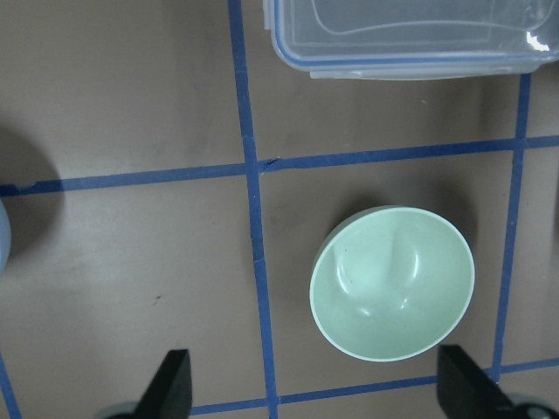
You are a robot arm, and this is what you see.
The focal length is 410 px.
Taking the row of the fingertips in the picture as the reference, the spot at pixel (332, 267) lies above it.
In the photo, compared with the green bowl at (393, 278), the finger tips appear lower.
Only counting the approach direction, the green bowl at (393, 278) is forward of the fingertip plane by 21.1 cm.
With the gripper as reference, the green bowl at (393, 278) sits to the right.
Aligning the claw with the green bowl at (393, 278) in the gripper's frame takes 9.0 cm to the right and 2.9 cm down.
